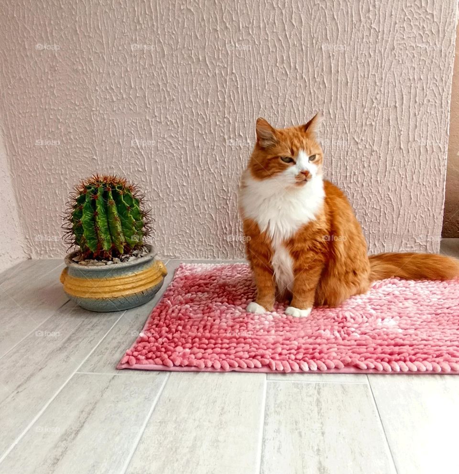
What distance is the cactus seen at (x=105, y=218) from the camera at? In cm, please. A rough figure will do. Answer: 122 centimetres.
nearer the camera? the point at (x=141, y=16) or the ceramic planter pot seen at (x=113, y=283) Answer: The ceramic planter pot seen at (x=113, y=283).
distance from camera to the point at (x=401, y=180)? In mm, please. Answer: 1496 millimetres.
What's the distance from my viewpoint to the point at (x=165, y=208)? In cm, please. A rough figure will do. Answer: 156 centimetres.
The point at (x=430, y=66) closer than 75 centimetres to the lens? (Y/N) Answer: N.
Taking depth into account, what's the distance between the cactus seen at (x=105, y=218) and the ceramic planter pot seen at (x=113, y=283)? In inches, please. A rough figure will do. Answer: 5 inches.
